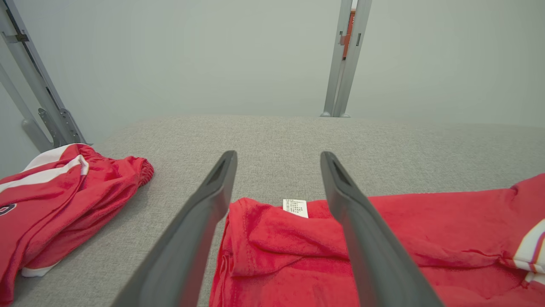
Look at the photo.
From the viewpoint of this photo, the surface at 279,85 is 28 in away.
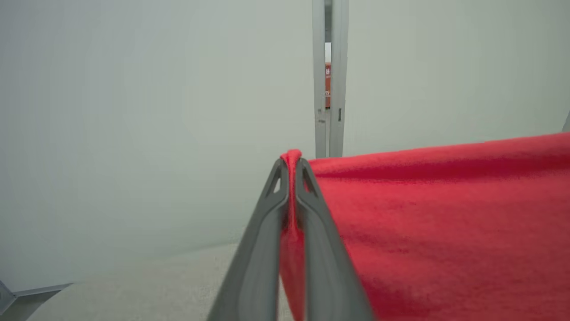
From the viewpoint of this photo, the surface at 44,270 is 25 in away.
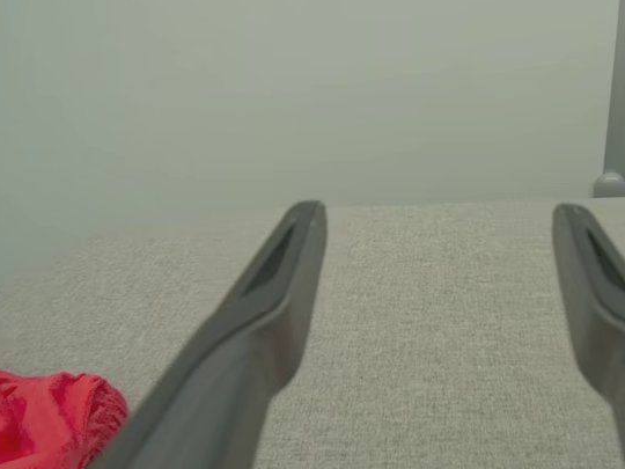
From the viewpoint of this photo, the surface at 354,353 is 11 in away.
